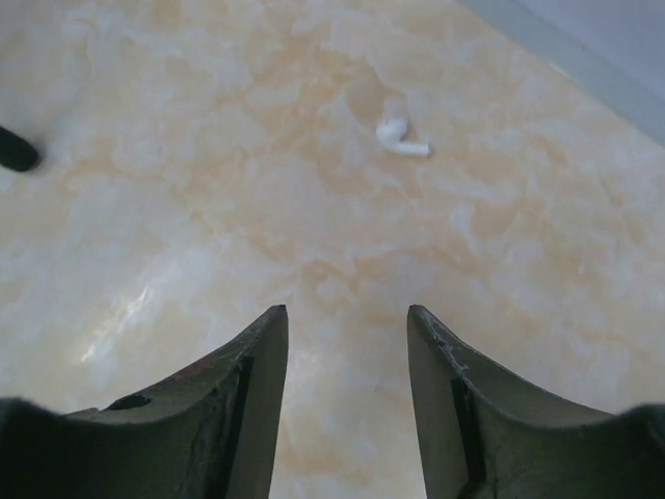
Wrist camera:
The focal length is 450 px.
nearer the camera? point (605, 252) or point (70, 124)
point (605, 252)
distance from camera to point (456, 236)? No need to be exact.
24 centimeters
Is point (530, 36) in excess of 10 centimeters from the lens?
yep
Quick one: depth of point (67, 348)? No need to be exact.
25 centimeters
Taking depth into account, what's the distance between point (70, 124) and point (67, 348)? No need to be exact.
13 centimeters
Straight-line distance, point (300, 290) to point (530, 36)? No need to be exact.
20 centimeters
